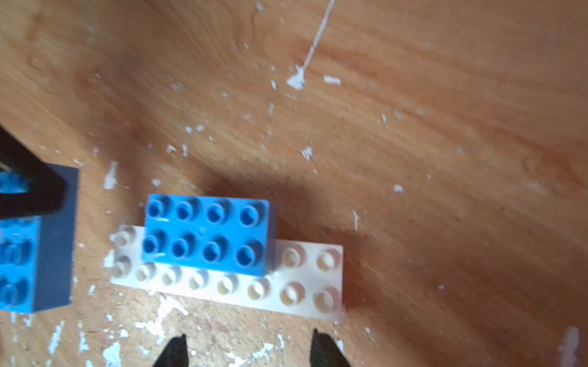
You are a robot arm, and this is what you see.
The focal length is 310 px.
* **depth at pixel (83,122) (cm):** 22.3
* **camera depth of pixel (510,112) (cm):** 17.7
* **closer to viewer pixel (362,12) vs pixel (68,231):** pixel (68,231)
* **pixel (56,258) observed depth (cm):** 13.3
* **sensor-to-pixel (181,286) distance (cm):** 16.4
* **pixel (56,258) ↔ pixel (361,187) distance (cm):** 15.9
